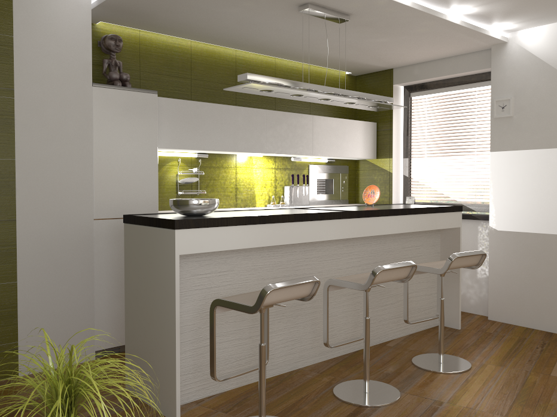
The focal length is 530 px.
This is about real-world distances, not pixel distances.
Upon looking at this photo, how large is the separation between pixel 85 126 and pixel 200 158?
1378mm

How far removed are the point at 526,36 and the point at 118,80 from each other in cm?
365

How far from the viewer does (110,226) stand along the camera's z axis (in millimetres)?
4069

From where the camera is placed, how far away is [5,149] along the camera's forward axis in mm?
3568

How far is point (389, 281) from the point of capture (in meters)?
3.23

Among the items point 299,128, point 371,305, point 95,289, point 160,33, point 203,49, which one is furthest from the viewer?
point 299,128

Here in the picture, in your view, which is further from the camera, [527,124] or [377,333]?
[527,124]

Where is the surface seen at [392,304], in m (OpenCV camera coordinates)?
(0.97, 0.82, 4.53)

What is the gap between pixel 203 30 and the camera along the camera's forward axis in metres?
4.60

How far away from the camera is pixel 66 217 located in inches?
152

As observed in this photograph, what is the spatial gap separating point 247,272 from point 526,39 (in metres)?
3.44

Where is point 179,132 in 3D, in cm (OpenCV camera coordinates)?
(-86, -66, 458)

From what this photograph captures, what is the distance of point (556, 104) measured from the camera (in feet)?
15.3

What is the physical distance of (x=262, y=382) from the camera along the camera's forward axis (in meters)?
2.80

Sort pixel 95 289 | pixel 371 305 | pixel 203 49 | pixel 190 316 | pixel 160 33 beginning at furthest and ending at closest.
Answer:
pixel 203 49
pixel 160 33
pixel 371 305
pixel 95 289
pixel 190 316

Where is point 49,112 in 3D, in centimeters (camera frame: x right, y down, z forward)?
(-162, -68, 375)

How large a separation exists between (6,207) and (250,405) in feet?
6.84

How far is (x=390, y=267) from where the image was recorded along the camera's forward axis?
10.2 ft

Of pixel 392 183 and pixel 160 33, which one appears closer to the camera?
pixel 160 33

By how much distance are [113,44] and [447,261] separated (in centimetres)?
310

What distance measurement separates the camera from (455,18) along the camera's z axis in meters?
4.37

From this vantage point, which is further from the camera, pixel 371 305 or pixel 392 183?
pixel 392 183

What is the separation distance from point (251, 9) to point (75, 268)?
2350 millimetres
